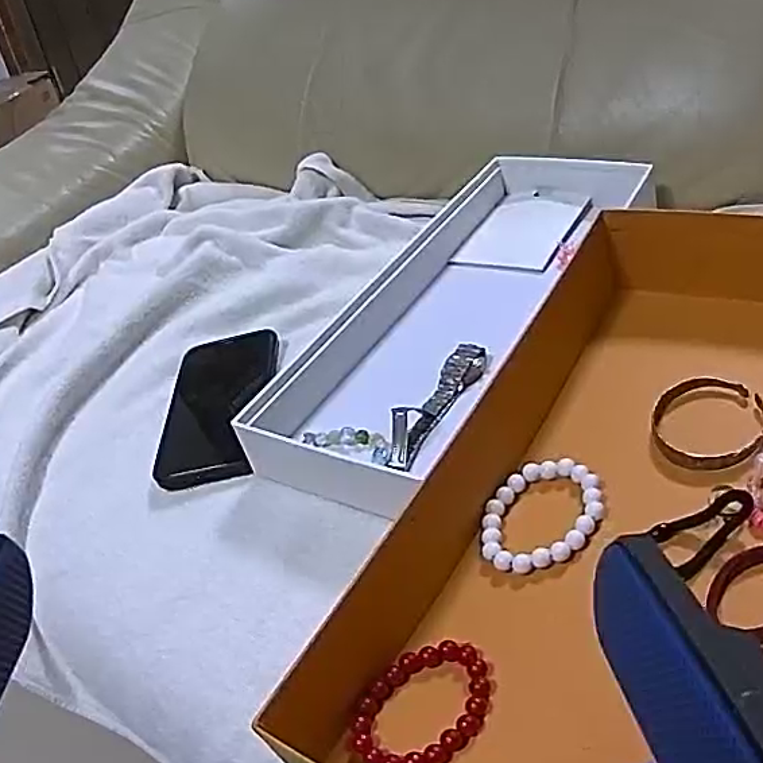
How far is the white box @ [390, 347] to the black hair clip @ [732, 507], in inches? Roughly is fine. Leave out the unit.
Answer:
10
